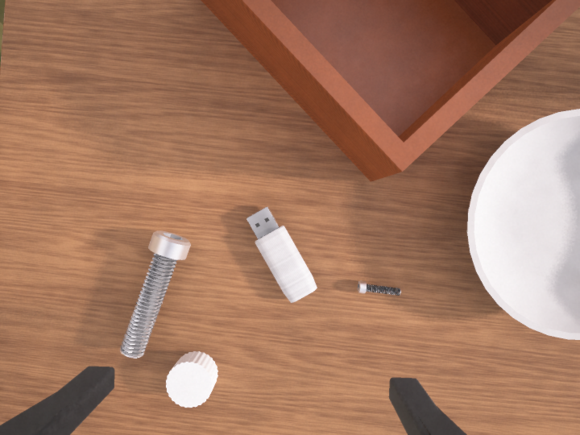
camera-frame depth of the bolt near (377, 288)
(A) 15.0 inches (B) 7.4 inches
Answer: B
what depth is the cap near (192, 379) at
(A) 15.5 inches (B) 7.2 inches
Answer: B
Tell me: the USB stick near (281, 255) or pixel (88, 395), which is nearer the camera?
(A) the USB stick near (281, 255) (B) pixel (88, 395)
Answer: B
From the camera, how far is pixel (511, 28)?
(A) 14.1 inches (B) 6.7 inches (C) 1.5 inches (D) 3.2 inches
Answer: B
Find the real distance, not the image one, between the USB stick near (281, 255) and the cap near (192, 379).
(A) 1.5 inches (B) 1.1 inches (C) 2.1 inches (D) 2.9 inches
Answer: D
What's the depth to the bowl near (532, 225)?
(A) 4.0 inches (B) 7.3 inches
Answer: B
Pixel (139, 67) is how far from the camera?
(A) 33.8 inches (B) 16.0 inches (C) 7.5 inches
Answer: C
